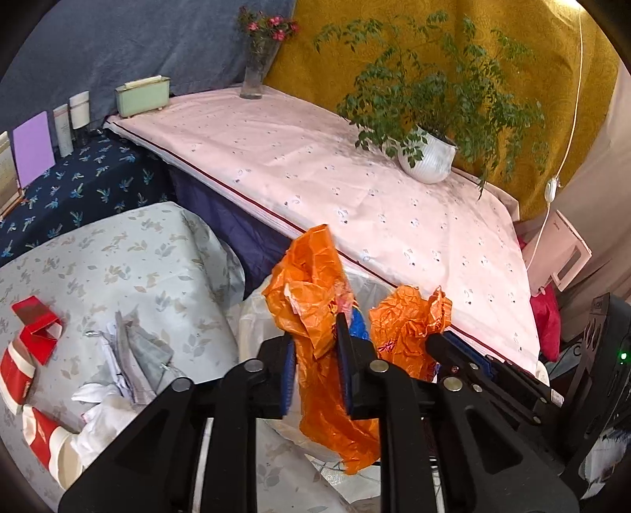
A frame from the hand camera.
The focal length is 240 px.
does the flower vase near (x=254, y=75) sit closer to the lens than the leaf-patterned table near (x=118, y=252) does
Nope.
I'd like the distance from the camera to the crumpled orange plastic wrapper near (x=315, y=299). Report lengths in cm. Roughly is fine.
10 cm.
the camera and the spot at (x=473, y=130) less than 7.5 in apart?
Nope.
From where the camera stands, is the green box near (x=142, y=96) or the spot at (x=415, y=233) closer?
The spot at (x=415, y=233).
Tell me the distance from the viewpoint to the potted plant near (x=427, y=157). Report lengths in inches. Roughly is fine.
21 in.
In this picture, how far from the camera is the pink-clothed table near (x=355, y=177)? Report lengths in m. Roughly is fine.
0.51 m.
